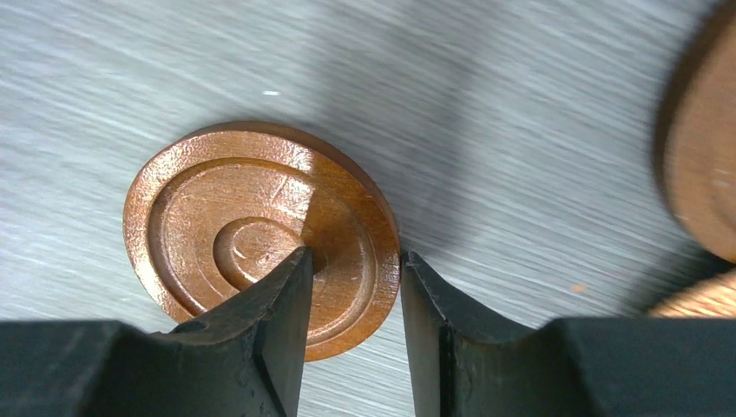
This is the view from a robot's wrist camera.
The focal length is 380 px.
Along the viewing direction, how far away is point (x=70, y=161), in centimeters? 14.4 centimeters
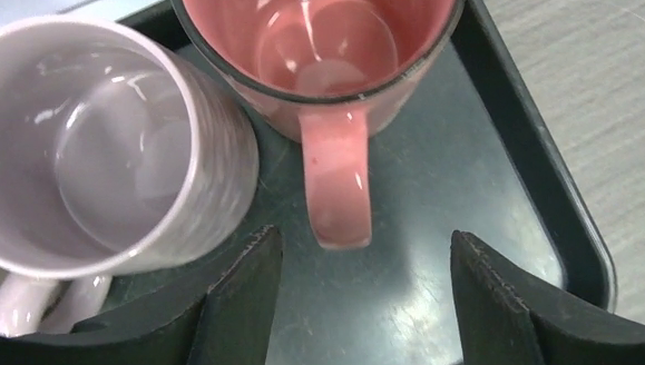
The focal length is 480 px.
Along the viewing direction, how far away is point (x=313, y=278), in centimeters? 24.8 centimeters
